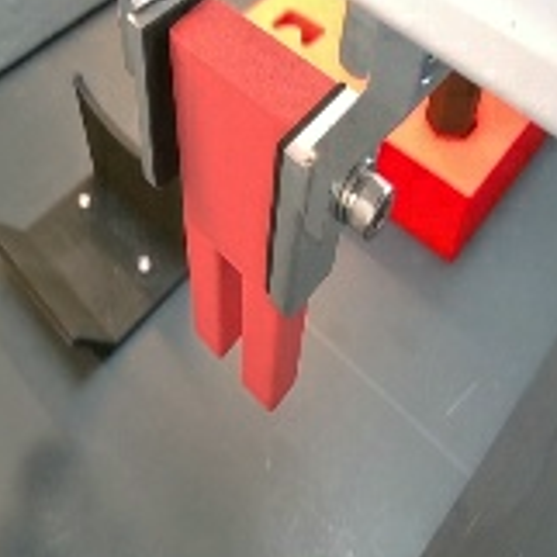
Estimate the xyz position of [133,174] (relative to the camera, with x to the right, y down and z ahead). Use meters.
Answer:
(-0.106, -0.057, 0.387)

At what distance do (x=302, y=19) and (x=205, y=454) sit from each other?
29.7 cm

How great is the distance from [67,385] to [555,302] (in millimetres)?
333

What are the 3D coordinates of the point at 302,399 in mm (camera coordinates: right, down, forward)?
(15, 58, 346)

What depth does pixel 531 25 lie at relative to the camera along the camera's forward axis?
6.8 centimetres

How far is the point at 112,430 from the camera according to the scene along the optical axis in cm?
33.0

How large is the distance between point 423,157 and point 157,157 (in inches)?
10.94

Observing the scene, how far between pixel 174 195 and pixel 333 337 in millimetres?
129

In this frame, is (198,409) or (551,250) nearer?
(198,409)

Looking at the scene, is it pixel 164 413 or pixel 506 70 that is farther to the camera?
pixel 164 413

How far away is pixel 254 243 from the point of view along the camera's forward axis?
14.1cm

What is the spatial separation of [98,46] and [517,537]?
1.606 ft

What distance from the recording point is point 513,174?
1.443 feet

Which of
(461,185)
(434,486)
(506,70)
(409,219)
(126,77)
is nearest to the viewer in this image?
(506,70)

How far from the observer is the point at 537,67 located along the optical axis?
0.225ft

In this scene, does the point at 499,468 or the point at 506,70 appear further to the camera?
the point at 499,468

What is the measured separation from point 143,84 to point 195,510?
0.732 ft

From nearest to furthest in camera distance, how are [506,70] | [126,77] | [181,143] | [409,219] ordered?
[506,70] → [181,143] → [409,219] → [126,77]

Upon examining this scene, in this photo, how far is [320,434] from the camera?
335mm

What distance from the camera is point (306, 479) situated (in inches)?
12.57

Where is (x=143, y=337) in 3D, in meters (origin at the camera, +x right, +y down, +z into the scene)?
(-0.094, 0.031, 0.367)

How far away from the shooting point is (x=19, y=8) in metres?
0.53

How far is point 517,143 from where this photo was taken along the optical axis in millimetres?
405
